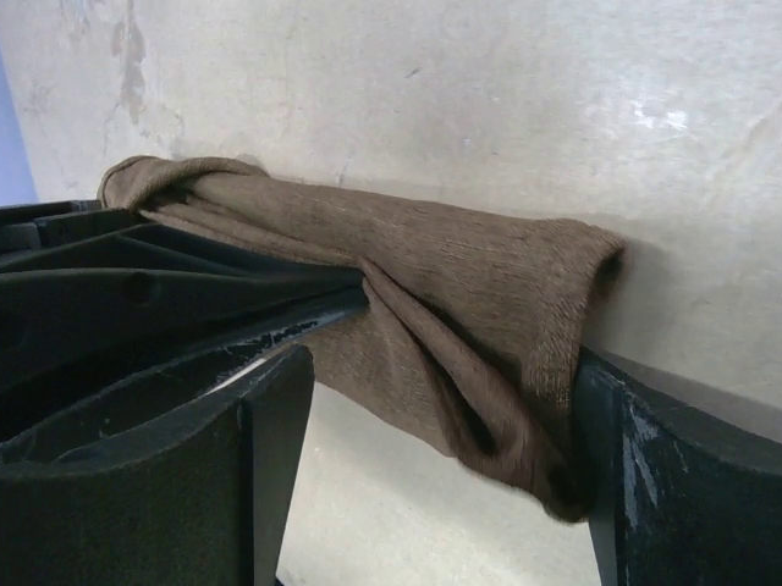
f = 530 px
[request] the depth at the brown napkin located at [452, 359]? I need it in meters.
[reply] 0.154
